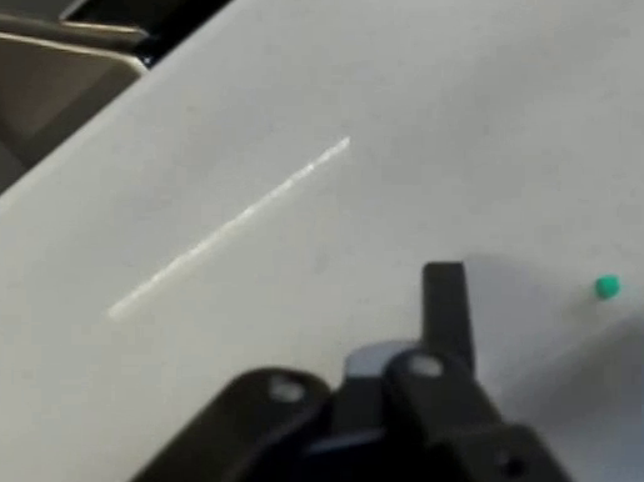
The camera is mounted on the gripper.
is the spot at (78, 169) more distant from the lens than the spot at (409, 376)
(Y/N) Y
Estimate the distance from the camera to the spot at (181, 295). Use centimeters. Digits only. 18.9
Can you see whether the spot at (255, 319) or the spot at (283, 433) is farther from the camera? spot at (255, 319)
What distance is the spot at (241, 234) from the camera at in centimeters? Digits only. 18.1
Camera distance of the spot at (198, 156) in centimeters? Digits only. 17.7
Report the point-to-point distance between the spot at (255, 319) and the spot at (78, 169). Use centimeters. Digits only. 4.5
